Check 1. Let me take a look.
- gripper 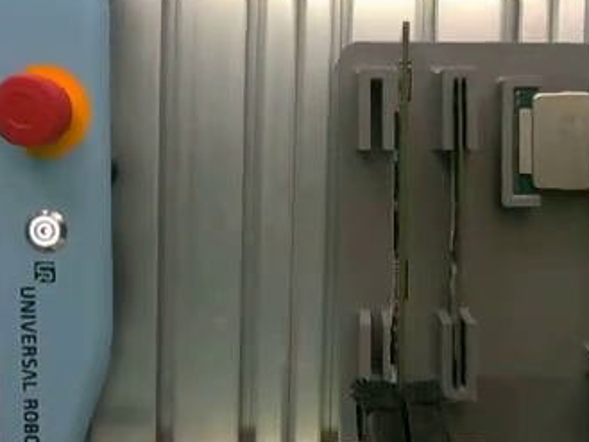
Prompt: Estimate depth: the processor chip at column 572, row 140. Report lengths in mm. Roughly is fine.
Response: 302 millimeters

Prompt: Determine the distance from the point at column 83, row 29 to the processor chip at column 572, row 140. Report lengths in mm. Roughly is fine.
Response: 214 millimeters

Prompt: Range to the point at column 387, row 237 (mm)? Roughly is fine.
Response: 326 millimeters

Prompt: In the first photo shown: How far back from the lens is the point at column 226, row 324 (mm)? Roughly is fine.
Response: 345 millimeters

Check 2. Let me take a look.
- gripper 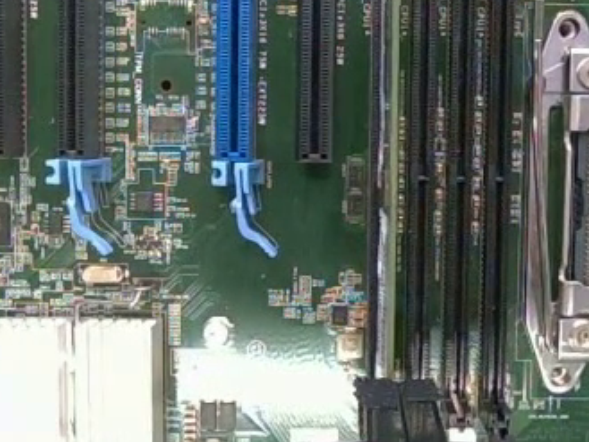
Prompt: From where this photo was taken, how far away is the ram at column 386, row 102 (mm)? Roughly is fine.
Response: 184 millimeters

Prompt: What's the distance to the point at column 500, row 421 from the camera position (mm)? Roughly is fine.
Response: 185 millimeters

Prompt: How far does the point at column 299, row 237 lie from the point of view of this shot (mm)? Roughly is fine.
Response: 192 millimeters

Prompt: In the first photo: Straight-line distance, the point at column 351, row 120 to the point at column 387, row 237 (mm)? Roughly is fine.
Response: 56 millimeters

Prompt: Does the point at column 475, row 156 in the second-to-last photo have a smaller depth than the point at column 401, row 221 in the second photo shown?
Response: no

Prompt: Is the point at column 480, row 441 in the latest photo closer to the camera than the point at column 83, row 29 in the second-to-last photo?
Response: yes

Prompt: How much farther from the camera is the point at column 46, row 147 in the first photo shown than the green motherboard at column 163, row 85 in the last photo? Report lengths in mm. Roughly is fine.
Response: 111 millimeters

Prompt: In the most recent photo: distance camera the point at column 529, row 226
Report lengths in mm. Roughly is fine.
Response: 185 millimeters

